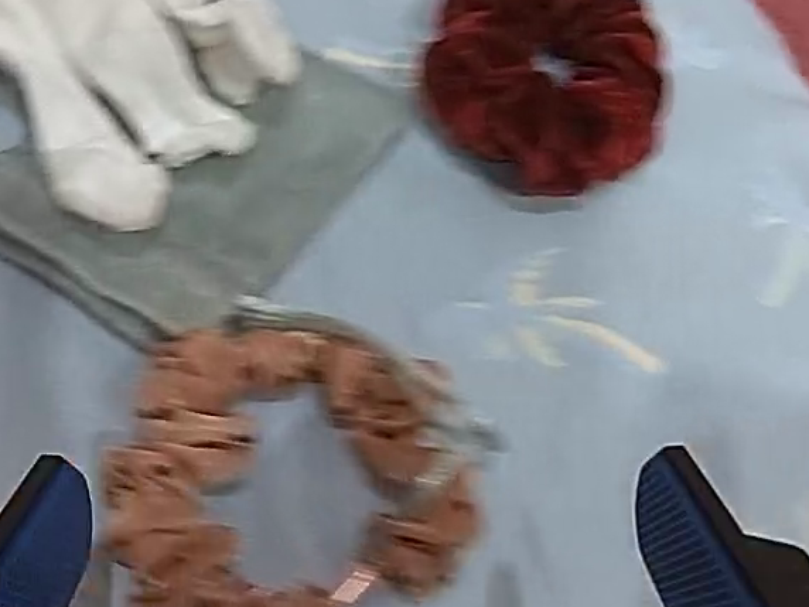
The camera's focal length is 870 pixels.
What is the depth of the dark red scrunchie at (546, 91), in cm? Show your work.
Physical span ≈ 6.6 cm
Edge pixels: (428, 40), (662, 118)
Apparent span = √((662 - 428)² + (118 - 40)²) = 247 px
Depth = focal length · physical span / apparent span = 870 · 6.6 / 247 = 23.2 cm
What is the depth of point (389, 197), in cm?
21.8
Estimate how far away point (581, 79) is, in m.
0.236
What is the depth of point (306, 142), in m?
0.219
